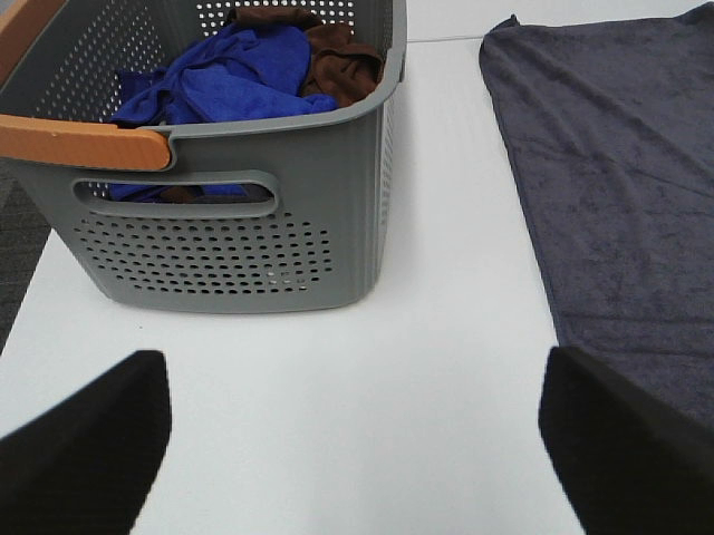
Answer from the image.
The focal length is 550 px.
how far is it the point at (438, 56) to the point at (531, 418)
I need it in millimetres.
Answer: ~465 mm
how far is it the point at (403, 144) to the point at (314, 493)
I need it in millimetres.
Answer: ~349 mm
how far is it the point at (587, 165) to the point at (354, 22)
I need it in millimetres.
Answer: ~288 mm
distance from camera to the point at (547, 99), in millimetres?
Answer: The depth is 609 mm.
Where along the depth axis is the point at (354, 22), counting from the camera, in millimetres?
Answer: Close to 605 mm.
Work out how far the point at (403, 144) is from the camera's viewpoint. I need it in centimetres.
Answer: The depth is 56.8 cm.
